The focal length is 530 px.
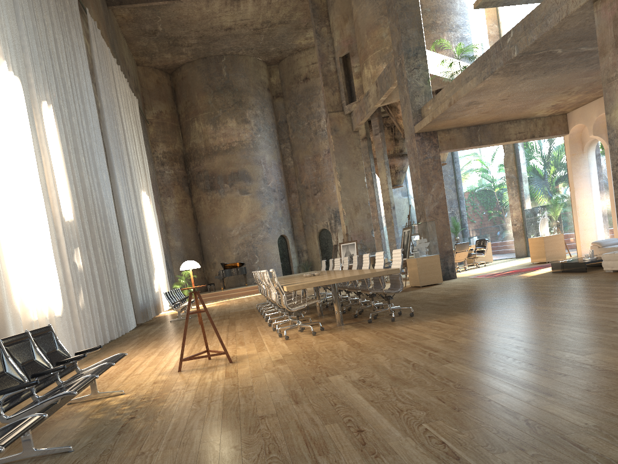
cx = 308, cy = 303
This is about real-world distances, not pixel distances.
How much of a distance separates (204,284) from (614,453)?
26395 millimetres

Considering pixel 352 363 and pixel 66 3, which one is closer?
pixel 352 363

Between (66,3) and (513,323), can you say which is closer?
(513,323)

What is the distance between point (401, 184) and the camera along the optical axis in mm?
23073

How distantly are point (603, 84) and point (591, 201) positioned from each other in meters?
8.19

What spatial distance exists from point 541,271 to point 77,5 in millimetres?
12912

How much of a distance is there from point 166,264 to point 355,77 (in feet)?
36.9

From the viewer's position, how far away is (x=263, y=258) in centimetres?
2662

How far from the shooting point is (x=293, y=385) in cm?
466

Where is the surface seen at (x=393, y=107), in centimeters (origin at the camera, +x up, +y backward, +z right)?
(665, -1802, 286)

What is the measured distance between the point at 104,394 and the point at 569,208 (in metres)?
35.2

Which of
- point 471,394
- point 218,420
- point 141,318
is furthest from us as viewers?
point 141,318

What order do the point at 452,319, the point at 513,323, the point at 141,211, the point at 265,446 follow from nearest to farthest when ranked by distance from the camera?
the point at 265,446, the point at 513,323, the point at 452,319, the point at 141,211

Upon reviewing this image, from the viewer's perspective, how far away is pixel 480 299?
28.5 feet

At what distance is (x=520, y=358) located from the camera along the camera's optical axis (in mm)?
4320

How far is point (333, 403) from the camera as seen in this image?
3874 mm

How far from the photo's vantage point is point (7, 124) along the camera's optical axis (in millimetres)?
7089

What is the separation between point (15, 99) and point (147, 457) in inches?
265

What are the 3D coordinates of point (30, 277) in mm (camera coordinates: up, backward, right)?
(353, -7152, -3756)

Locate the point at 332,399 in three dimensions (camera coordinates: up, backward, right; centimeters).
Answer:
(-72, -399, 18)

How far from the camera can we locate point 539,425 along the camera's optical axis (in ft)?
9.22

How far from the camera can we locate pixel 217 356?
6.99 meters
